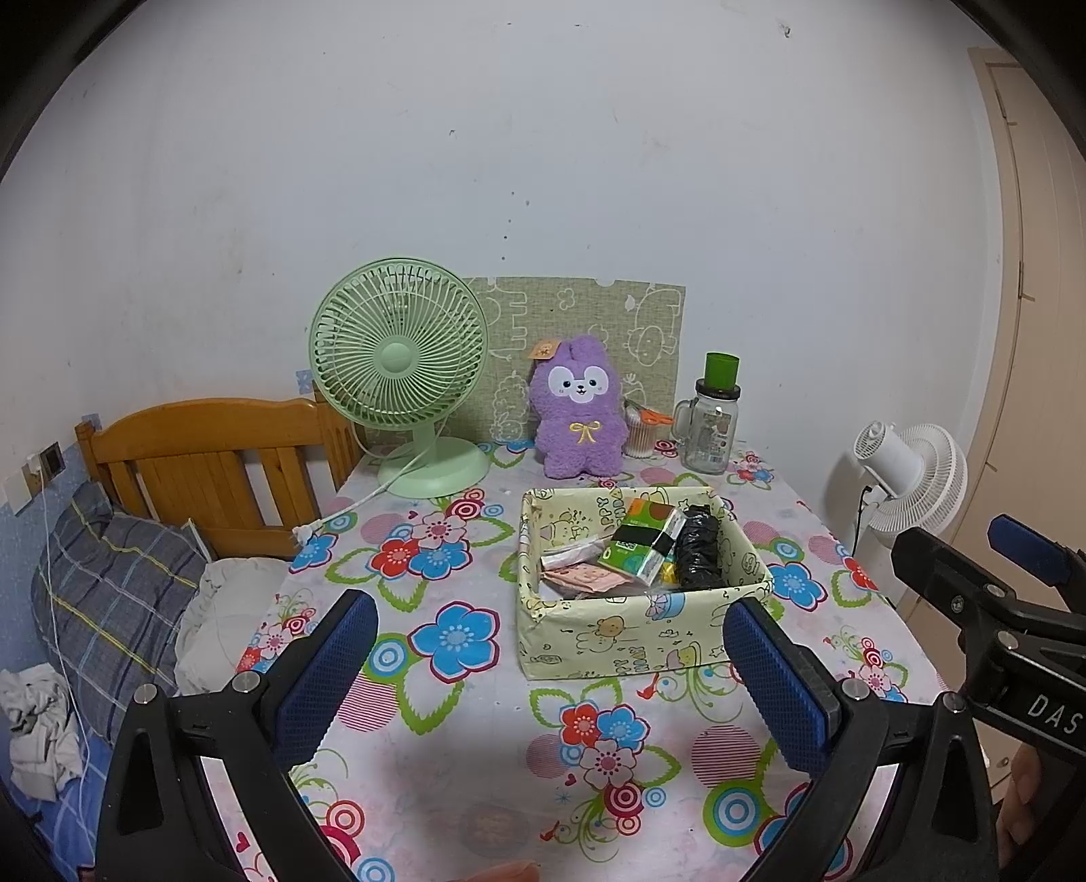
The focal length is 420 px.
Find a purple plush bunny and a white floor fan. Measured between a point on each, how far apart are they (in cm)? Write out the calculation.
Purple plush bunny: pixel (575, 390), depth ≈ 60.8 cm
White floor fan: pixel (895, 507), depth ≈ 64.0 cm
Offset in the image plane ≈ 70.5 cm
Depth offset = 64.0 − 60.8 = 3.2 cm
Straight-line distance = √(offset in the image plane² + depth offset²) = √(70.5² + 3.2²) = 70.6 cm
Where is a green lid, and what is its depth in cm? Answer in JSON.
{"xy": [721, 368], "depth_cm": 57.0}
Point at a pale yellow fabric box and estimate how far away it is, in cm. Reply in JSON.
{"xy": [646, 632], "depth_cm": 28.5}
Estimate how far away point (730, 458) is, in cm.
68.9
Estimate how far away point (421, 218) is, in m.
0.550
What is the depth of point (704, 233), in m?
0.585
